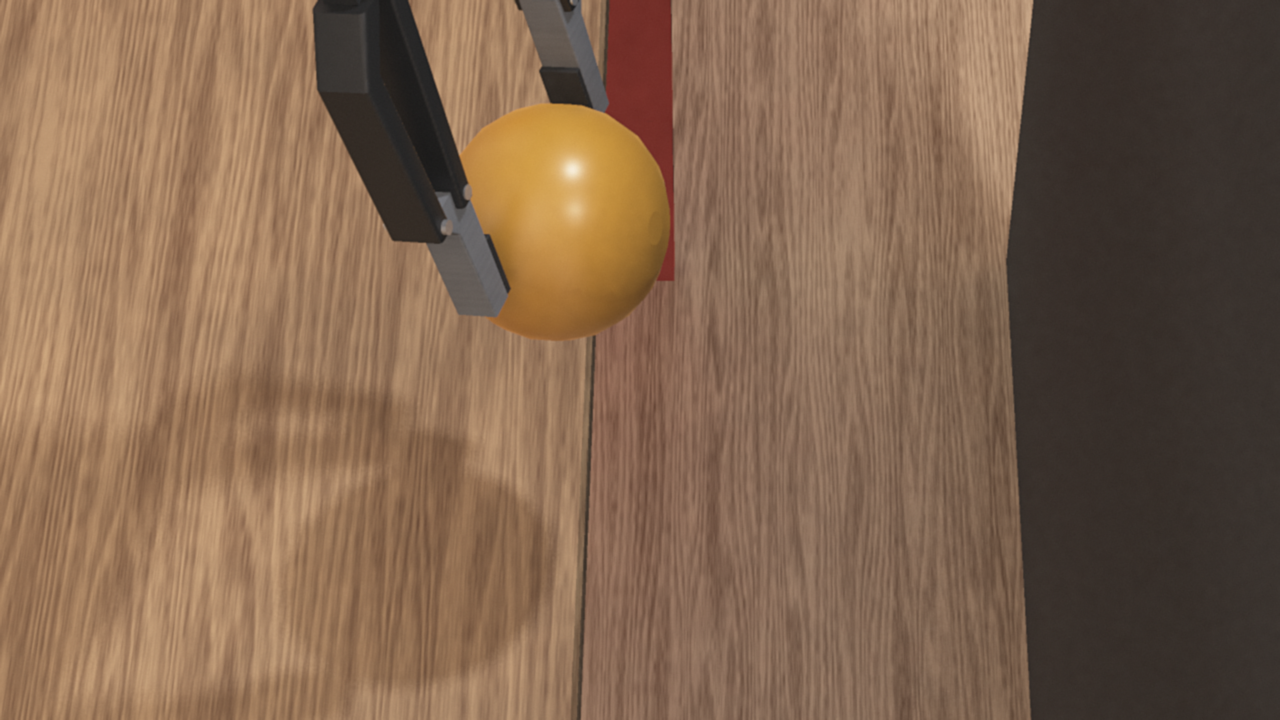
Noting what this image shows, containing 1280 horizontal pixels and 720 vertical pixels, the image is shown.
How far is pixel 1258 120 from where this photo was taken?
120.1cm

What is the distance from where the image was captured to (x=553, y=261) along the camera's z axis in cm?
103.9

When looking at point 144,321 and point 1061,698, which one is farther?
point 1061,698

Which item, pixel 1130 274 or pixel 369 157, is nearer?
pixel 369 157

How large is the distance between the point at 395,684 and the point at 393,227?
8.04 inches

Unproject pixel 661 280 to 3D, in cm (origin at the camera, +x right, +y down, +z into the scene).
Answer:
(1.4, -5.3, 231.2)

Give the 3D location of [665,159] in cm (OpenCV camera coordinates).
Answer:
(1.6, -12.8, 221.6)

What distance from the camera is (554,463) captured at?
1199mm

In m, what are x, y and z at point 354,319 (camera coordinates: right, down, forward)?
(-0.102, -0.015, 1.240)

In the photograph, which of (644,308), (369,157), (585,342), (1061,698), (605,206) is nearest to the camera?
(369,157)

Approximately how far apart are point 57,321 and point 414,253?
0.131 meters

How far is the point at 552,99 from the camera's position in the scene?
3.572ft

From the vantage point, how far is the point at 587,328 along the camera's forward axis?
1.062 m

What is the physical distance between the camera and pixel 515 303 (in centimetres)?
105.0

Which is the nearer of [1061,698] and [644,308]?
[1061,698]

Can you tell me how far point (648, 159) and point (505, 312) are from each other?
6.5cm

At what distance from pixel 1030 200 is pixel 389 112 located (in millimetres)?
1205

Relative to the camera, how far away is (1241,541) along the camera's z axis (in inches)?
48.52

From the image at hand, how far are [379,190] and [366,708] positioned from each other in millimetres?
222

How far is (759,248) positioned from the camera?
2.329 meters

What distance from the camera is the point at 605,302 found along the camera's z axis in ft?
3.454

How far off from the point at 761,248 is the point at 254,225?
108.4 centimetres

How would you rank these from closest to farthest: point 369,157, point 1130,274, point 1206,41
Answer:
point 369,157, point 1206,41, point 1130,274
